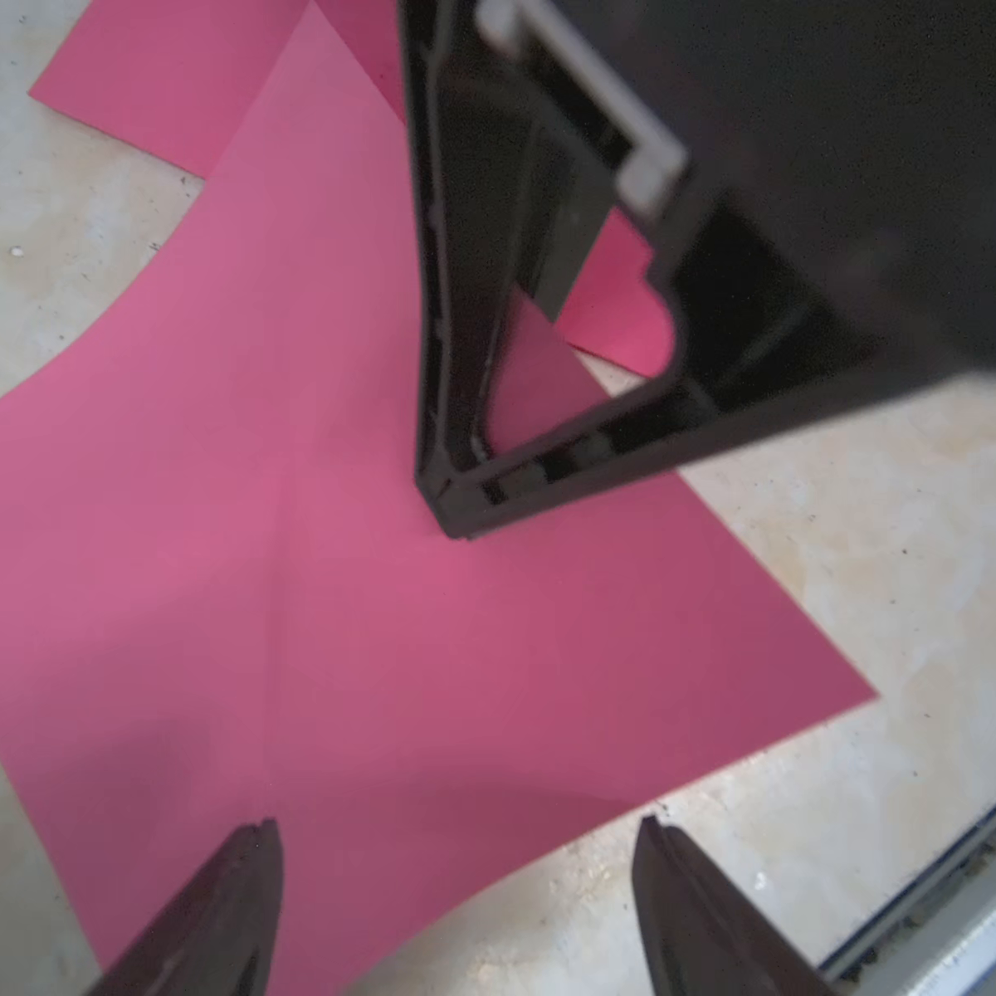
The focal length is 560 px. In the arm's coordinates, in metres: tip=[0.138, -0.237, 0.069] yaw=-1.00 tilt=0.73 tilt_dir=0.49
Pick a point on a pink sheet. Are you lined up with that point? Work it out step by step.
Pink sheet: pixel (226, 637)
Where the gripper would land, going straight down: (421, 779)
Offset right in the picture ≈ -0.053 m
Offset up in the picture ≈ 0.034 m
Picture right, in the arm's axes = (cos(yaw), sin(yaw)) = (cos(-1.00), sin(-1.00)) = (0.540, -0.841)
Picture up, in the arm's axes = (-sin(yaw), cos(yaw)) = (0.841, 0.540)
Move = offset right * picture right + offset up * picture up = -0.053 * (0.540, -0.841) + 0.034 * (0.841, 0.540) = (0.000, 0.063) m
Goal = tip + move = (0.138, -0.237) + (0.000, 0.063) = (0.138, -0.174) m
Distance to move = sqrt(0.000^2 + 0.063^2) = 0.063 m
Lined up (within 0.02 m)? 0.063 >= 0.02, so no
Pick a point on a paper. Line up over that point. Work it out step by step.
Paper: pixel (159, 67)
Where the gripper would land, going straight down: (421, 779)
Offset right in the picture ≈ -0.092 m
Offset up in the picture ≈ 0.217 m
Picture right, in the arm's axes = (cos(yaw), sin(yaw)) = (cos(-1.00), sin(-1.00)) = (0.540, -0.841)
Picture up, in the arm's axes = (-sin(yaw), cos(yaw)) = (0.841, 0.540)
Move = offset right * picture right + offset up * picture up = -0.092 * (0.540, -0.841) + 0.217 * (0.841, 0.540) = (0.133, 0.195) m
Goal = tip + move = (0.138, -0.237) + (0.133, 0.195) = (0.271, -0.042) m
Distance to move = sqrt(0.133^2 + 0.195^2) = 0.236 m
Lined up before moving (within 0.02 m)? 0.236 >= 0.02, so no
